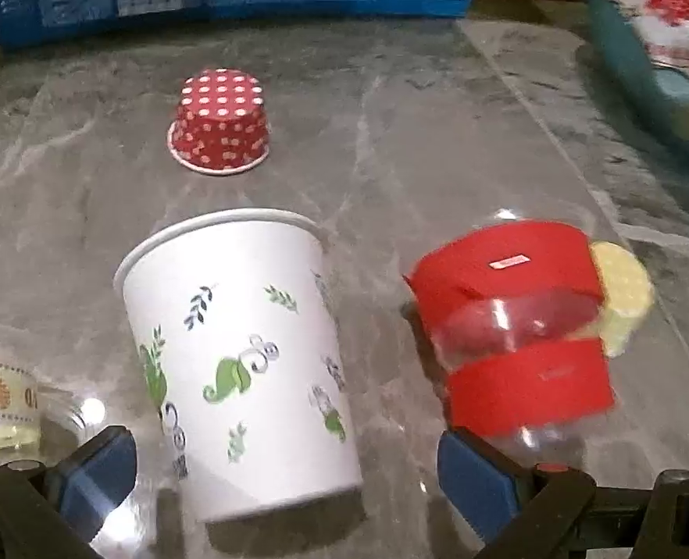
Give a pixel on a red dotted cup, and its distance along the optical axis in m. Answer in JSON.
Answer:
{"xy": [220, 122], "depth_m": 0.239}

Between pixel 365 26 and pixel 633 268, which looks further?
pixel 365 26

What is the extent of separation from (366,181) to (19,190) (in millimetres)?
162

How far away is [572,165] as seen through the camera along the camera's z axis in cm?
31.0

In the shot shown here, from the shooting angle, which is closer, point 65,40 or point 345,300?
point 345,300

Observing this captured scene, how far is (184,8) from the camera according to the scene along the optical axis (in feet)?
1.009

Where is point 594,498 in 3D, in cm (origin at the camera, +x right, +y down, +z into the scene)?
(4.6, 3.8, 9.2)

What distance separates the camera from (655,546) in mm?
69

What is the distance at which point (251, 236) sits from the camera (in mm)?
160

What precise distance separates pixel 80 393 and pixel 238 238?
0.091 meters

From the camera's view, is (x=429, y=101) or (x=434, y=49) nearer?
(x=429, y=101)

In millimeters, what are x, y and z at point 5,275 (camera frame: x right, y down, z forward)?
(-138, -3, 211)

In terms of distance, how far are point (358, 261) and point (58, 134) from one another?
160 millimetres

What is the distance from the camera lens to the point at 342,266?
24.3cm

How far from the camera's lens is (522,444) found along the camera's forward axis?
8.28 inches

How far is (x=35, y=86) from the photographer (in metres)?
0.274

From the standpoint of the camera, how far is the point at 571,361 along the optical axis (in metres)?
0.170

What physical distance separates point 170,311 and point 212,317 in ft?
0.042
